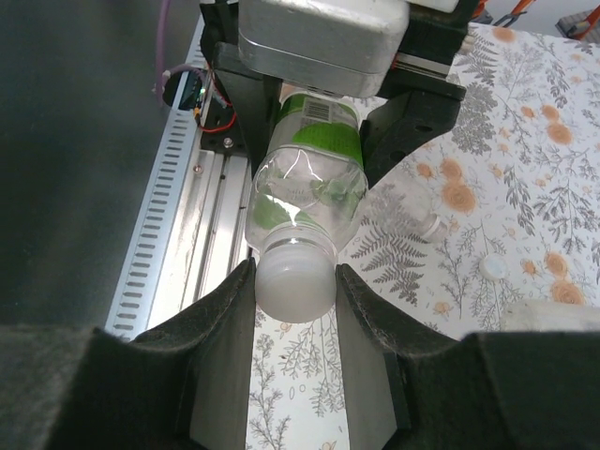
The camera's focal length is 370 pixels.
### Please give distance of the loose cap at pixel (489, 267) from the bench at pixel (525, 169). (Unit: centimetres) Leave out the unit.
18.3

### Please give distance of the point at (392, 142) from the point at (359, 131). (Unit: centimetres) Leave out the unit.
5.7

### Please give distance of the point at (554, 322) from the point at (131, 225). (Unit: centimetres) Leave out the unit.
47.4

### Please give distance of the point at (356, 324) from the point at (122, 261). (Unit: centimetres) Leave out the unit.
36.9

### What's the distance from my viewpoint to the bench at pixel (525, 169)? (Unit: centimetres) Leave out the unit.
51.5

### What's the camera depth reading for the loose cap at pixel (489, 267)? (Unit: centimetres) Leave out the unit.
42.6

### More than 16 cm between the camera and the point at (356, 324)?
No.

